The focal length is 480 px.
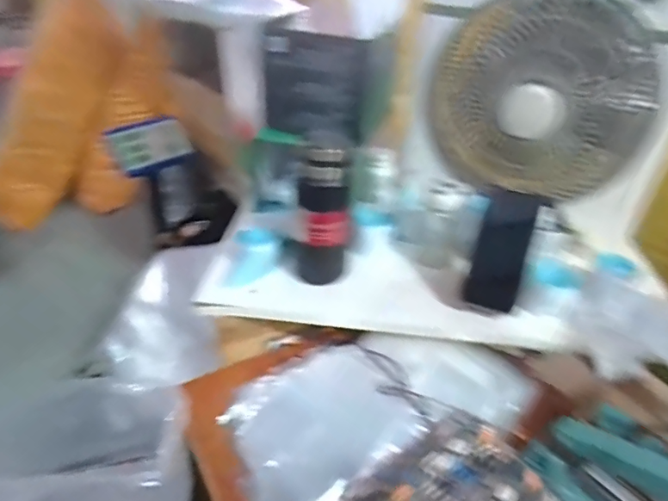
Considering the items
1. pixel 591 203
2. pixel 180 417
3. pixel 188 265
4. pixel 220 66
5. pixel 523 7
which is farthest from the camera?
pixel 220 66

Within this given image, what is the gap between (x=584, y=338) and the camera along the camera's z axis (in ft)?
2.090

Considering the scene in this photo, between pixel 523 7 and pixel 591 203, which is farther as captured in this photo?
pixel 591 203

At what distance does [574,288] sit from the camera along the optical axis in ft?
2.163

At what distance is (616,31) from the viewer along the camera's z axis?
2.132 ft

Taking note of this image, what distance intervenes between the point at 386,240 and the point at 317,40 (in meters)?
0.310

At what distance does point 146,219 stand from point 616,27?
182.2 cm

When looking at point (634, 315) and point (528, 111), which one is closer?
point (634, 315)

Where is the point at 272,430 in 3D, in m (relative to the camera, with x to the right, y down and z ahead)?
(-0.077, 0.225, 0.600)

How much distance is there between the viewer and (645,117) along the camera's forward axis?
684 millimetres

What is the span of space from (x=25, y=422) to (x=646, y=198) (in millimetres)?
1235

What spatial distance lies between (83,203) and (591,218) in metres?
1.879

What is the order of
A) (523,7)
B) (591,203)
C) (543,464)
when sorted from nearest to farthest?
1. (543,464)
2. (523,7)
3. (591,203)

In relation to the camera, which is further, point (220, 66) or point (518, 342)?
point (220, 66)

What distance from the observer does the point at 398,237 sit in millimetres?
758

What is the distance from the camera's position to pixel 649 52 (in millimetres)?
645

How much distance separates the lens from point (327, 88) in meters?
0.683

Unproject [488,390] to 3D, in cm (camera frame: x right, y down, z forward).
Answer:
(20.0, 18.1, 62.1)

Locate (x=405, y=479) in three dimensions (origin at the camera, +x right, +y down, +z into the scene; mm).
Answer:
(76, 246, 515)

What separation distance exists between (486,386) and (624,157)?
1.322ft

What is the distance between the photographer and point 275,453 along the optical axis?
585 millimetres

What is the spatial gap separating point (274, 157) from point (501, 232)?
36.5 centimetres

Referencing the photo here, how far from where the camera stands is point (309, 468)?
57.2 centimetres
